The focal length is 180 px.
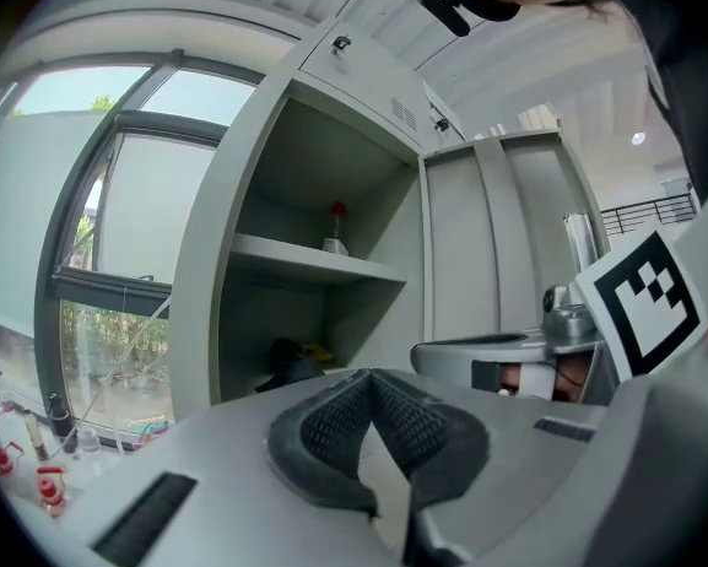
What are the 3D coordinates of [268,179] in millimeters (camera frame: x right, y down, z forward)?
(-213, -251, 399)

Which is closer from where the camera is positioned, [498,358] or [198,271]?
[498,358]

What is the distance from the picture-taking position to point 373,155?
1.009 feet

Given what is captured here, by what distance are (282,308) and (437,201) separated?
0.47 metres

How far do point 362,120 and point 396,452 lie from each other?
1.214 feet

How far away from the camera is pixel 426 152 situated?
300 mm

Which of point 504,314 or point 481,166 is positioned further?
point 481,166

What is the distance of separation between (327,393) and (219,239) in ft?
0.42

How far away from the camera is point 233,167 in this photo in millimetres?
128

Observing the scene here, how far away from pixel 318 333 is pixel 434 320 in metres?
0.41

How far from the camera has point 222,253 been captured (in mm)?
130

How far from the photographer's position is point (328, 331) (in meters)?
0.54

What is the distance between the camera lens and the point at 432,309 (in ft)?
0.84

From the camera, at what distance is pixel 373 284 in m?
0.39

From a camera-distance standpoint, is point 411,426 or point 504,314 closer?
point 411,426

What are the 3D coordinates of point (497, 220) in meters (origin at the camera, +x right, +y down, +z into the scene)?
(0.192, -0.086, 0.201)

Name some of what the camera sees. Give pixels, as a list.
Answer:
- umbrella (287, 363)

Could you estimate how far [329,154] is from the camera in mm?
315
